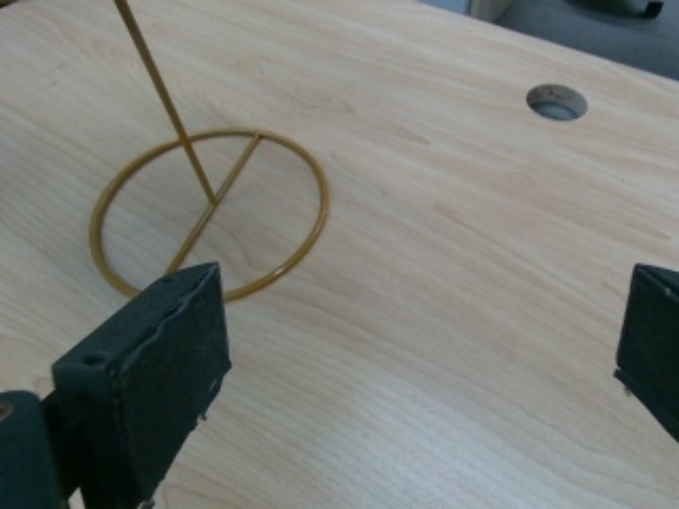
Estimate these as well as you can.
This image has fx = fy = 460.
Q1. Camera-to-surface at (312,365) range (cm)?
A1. 25.1

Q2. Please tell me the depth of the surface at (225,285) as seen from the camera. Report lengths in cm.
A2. 28.7

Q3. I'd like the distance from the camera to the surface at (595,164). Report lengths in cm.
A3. 32.0

